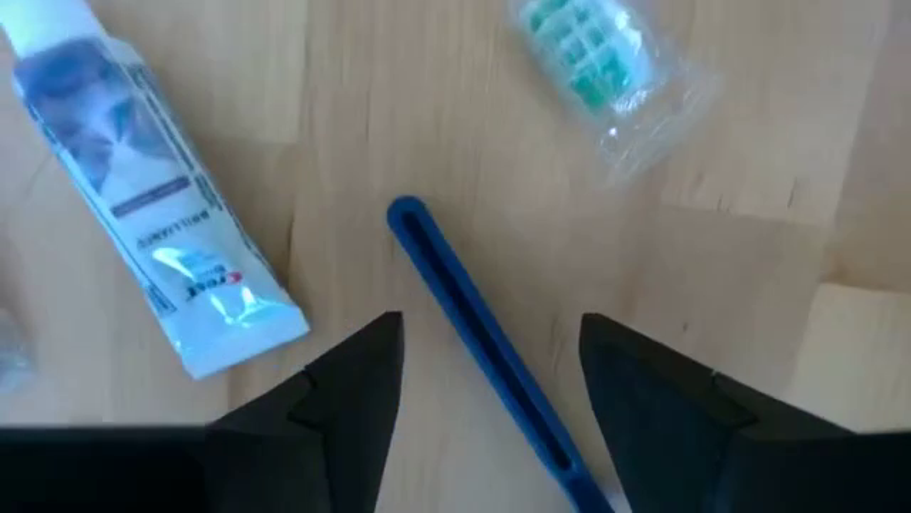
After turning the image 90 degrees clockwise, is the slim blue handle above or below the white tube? below
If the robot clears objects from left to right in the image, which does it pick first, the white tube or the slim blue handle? the white tube
